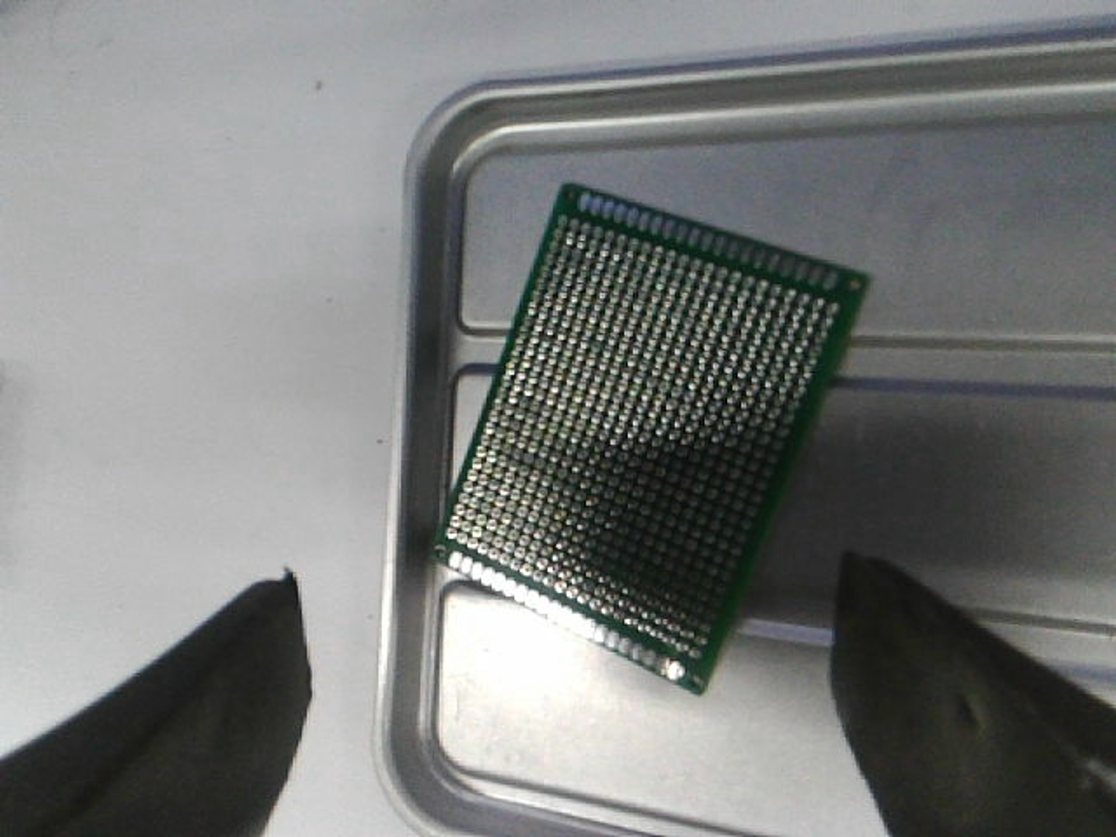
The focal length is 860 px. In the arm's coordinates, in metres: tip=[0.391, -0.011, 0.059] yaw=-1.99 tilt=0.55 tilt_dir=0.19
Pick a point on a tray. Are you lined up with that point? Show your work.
Tray: pixel (951, 173)
Going straight down, the gripper lands at: (657, 587)
Offset right in the picture ~ 0.054 m
Offset up in the picture ~ 0.071 m
Picture right, in the arm's axes = (cos(yaw), sin(yaw)) = (cos(-1.99), sin(-1.99)) = (-0.407, -0.913)
Picture up, in the arm's axes = (-sin(yaw), cos(yaw)) = (0.913, -0.407)
Move = offset right * picture right + offset up * picture up = 0.054 * (-0.407, -0.913) + 0.071 * (0.913, -0.407) = (0.043, -0.078) m
New position = tip + move = (0.391, -0.011) + (0.043, -0.078) = (0.434, -0.089) m
Length of the move = sqrt(0.043**2 + (-0.078)**2) = 0.089 m
Lined up (within 0.02 m)? 0.089 >= 0.02, so no
